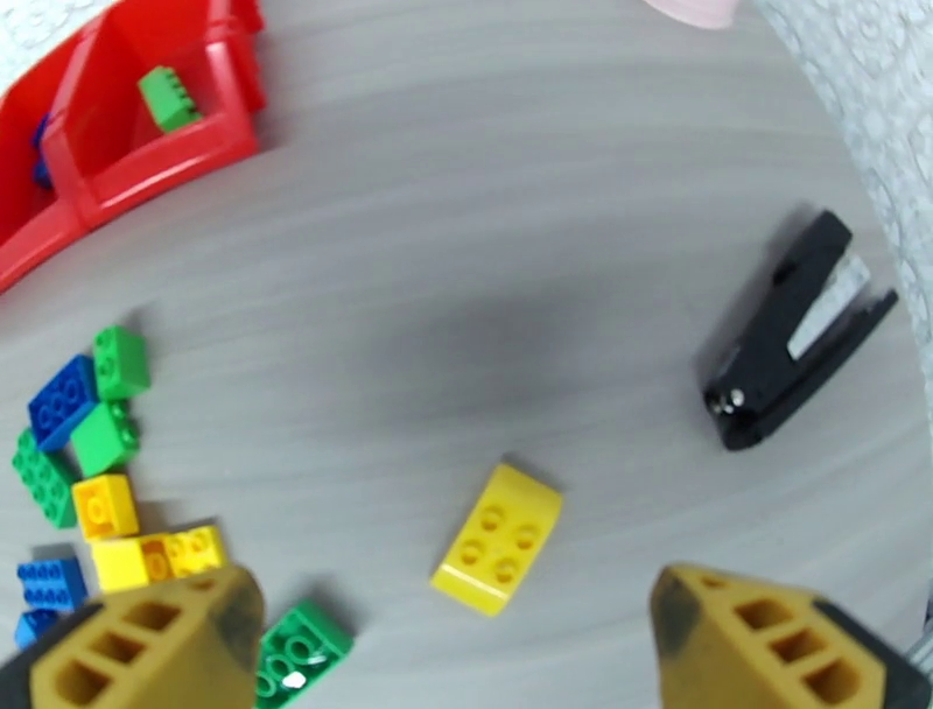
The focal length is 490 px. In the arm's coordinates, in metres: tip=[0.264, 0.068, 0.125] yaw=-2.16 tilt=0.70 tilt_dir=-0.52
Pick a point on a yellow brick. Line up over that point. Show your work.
Yellow brick: at (500, 540)
Going straight down, the gripper lands at: (485, 537)
Offset right in the image ≈ 0.006 m
Offset up in the image ≈ -0.002 m
Image right, in the arm's axes = (cos(yaw), sin(yaw)) = (cos(-2.16), sin(-2.16)) = (-0.556, -0.831)
Image up, in the arm's axes = (-sin(yaw), cos(yaw)) = (0.831, -0.556)
Move = offset right × image right + offset up × image up = 0.006 × (-0.556, -0.831) + (-0.002) × (0.831, -0.556) = (-0.005, -0.004) m
New position = tip + move = (0.264, 0.068) + (-0.005, -0.004) = (0.259, 0.064) m
Distance to move = √((-0.005)² + (-0.004)²) = 0.006 m
Lined up to begin with (within 0.02 m)? 0.006 < 0.02, so yes
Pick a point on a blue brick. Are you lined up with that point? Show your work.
Blue brick: at (65, 400)
Going straight down, the gripper lands at: (485, 537)
Offset right in the image ≈ -0.233 m
Offset up in the image ≈ 0.051 m
Image right, in the arm's axes = (cos(yaw), sin(yaw)) = (cos(-2.16), sin(-2.16)) = (-0.556, -0.831)
Image up, in the arm's axes = (-sin(yaw), cos(yaw)) = (0.831, -0.556)
Move = offset right × image right + offset up × image up = -0.233 × (-0.556, -0.831) + 0.051 × (0.831, -0.556) = (0.172, 0.165) m
New position = tip + move = (0.264, 0.068) + (0.172, 0.165) = (0.436, 0.233) m
Distance to move = √(0.172² + 0.165²) = 0.238 m
Lined up (within 0.02 m)? 0.238 ≥ 0.02, so no
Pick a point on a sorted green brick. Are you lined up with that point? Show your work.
Sorted green brick: at (173, 109)
Going straight down, the gripper lands at: (485, 537)
Offset right in the image ≈ -0.175 m
Offset up in the image ≈ 0.220 m
Image right, in the arm's axes = (cos(yaw), sin(yaw)) = (cos(-2.16), sin(-2.16)) = (-0.556, -0.831)
Image up, in the arm's axes = (-sin(yaw), cos(yaw)) = (0.831, -0.556)
Move = offset right × image right + offset up × image up = -0.175 × (-0.556, -0.831) + 0.220 × (0.831, -0.556) = (0.280, 0.023) m
New position = tip + move = (0.264, 0.068) + (0.280, 0.023) = (0.544, 0.091) m
Distance to move = √(0.280² + 0.023²) = 0.281 m
Lined up (within 0.02 m)? 0.281 ≥ 0.02, so no
